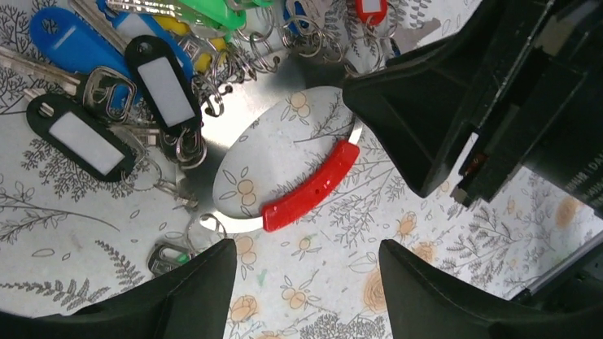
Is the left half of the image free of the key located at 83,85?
no
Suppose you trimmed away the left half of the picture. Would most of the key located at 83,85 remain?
no
